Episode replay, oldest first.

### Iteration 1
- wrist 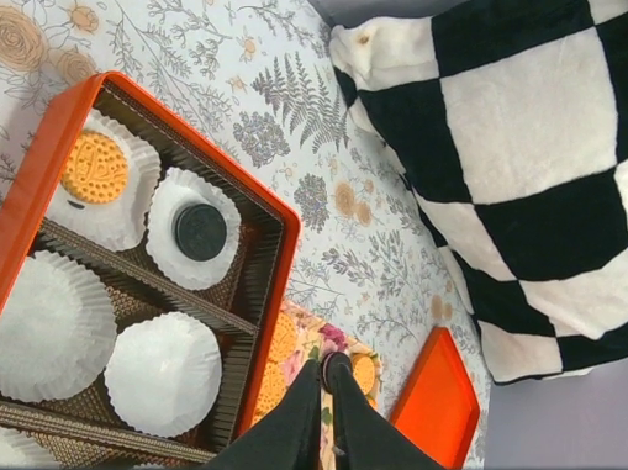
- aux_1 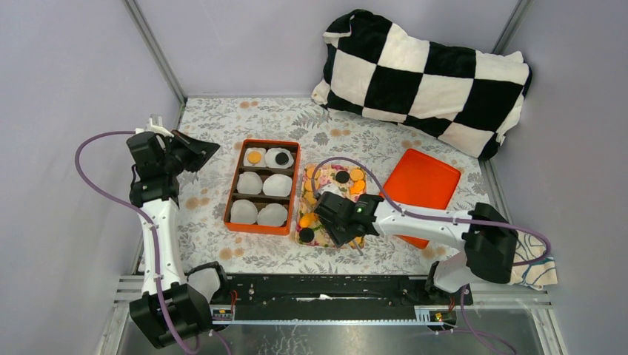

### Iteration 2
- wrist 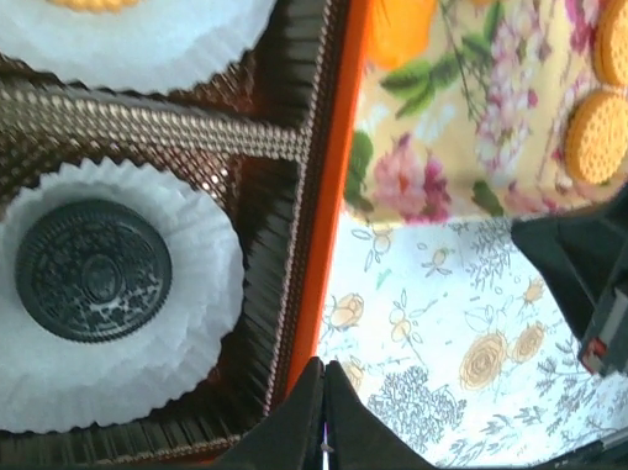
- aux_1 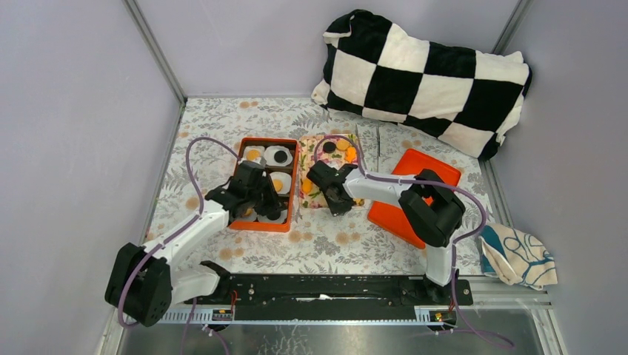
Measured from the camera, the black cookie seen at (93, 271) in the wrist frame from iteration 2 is 161 millimeters away.
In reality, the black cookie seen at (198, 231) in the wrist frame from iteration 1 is 44 millimeters wide.
